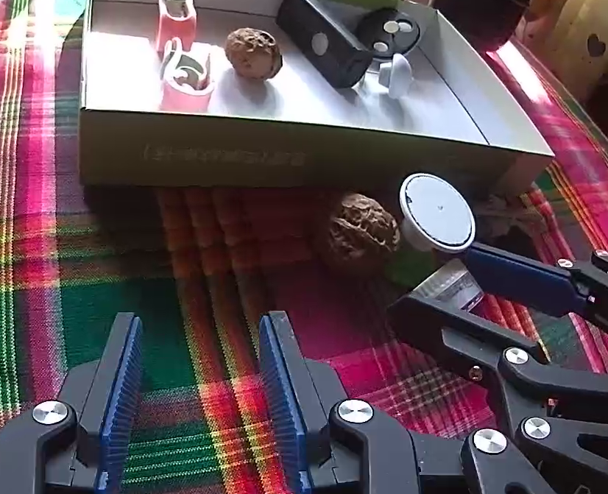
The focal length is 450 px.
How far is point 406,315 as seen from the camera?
0.149 metres

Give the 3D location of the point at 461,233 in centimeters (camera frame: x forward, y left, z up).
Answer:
(16.1, -5.9, 0.4)

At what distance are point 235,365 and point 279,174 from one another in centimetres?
7.3

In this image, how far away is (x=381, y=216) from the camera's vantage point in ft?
0.505

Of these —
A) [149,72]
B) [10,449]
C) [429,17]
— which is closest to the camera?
[10,449]

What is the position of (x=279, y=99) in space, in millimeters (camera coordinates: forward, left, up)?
(214, 11, 72)

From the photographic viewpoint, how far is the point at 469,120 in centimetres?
28.0

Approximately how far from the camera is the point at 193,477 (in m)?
0.112

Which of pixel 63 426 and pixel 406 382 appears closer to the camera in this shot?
pixel 63 426

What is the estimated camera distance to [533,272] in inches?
6.35

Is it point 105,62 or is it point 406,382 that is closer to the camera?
point 406,382

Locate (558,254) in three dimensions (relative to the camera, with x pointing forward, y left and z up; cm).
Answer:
(24.1, -15.4, -0.7)

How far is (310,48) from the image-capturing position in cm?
24.0

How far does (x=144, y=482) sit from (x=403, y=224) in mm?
117

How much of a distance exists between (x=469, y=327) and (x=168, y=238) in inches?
4.06

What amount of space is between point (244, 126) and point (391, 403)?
4.16 inches

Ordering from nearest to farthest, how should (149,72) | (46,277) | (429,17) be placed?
(46,277) → (149,72) → (429,17)

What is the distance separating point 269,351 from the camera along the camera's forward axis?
0.356ft

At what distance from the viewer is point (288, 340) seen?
0.355 feet

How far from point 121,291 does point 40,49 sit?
137 millimetres

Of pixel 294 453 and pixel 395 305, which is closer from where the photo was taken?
pixel 294 453

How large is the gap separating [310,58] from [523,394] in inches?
8.02

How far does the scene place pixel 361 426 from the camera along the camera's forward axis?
3.15 inches
